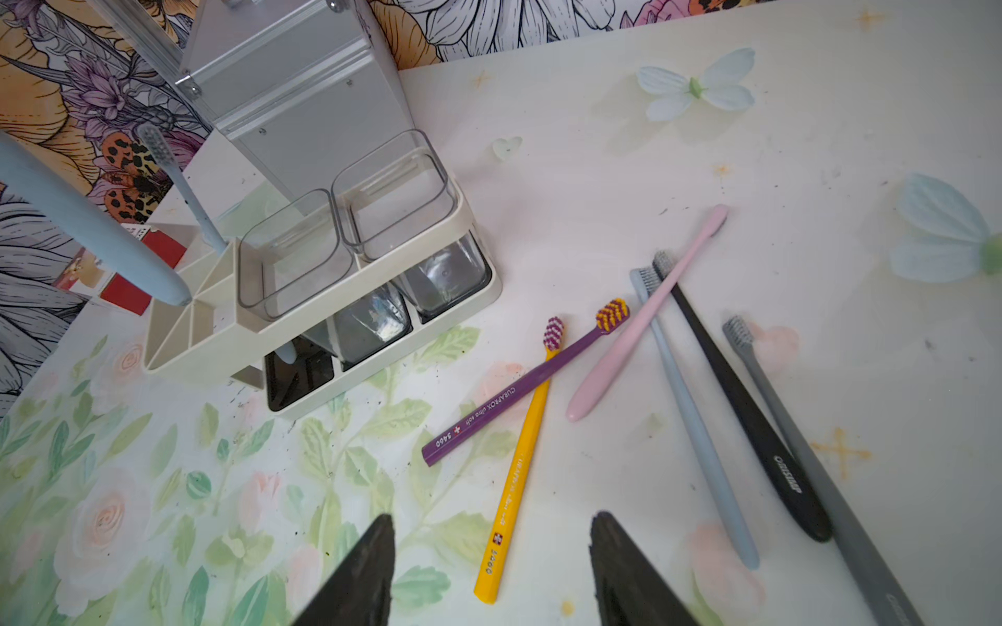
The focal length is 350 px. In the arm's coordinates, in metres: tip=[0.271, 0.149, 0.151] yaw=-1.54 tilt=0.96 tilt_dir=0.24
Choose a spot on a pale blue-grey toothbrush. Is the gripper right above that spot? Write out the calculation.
Pale blue-grey toothbrush: at (645, 279)
Where the gripper would land: (562, 521)
Gap right in the picture ≈ 0.076 m
Gap up in the picture ≈ 0.153 m
Picture right, in the arm's axes = (cos(yaw), sin(yaw)) = (cos(-1.54), sin(-1.54)) = (0.031, -1.000)
Picture up, in the arm's axes = (-sin(yaw), cos(yaw)) = (1.000, 0.031)
Move = gap right × picture right + gap up × picture up = 0.076 × (0.031, -1.000) + 0.153 × (1.000, 0.031) = (0.155, -0.071) m
New position = tip + move = (0.271, 0.149) + (0.155, -0.071) = (0.426, 0.078) m
Length of the move = √(0.155² + (-0.071)²) = 0.170 m
Lined up (within 0.02 m)? 0.170 ≥ 0.02, so no
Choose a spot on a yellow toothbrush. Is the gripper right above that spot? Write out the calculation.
Yellow toothbrush: at (492, 566)
Where the gripper would land: (562, 521)
Gap right in the picture ≈ -0.044 m
Gap up in the picture ≈ -0.024 m
Picture right, in the arm's axes = (cos(yaw), sin(yaw)) = (cos(-1.54), sin(-1.54)) = (0.031, -1.000)
Picture up, in the arm's axes = (-sin(yaw), cos(yaw)) = (1.000, 0.031)
Move = gap right × picture right + gap up × picture up = -0.044 × (0.031, -1.000) + (-0.024) × (1.000, 0.031) = (-0.025, 0.043) m
New position = tip + move = (0.271, 0.149) + (-0.025, 0.043) = (0.246, 0.192) m
Length of the move = √((-0.025)² + 0.043²) = 0.050 m
Lined up (within 0.02 m)? 0.050 ≥ 0.02, so no
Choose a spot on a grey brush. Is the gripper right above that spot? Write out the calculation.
Grey brush: at (885, 596)
Where the gripper would land: (562, 521)
Gap right in the picture ≈ 0.151 m
Gap up in the picture ≈ -0.029 m
Picture right, in the arm's axes = (cos(yaw), sin(yaw)) = (cos(-1.54), sin(-1.54)) = (0.031, -1.000)
Picture up, in the arm's axes = (-sin(yaw), cos(yaw)) = (1.000, 0.031)
Move = gap right × picture right + gap up × picture up = 0.151 × (0.031, -1.000) + (-0.029) × (1.000, 0.031) = (-0.024, -0.152) m
New position = tip + move = (0.271, 0.149) + (-0.024, -0.152) = (0.247, -0.003) m
Length of the move = √((-0.024)² + (-0.152)²) = 0.154 m
Lined up (within 0.02 m)? 0.154 ≥ 0.02, so no
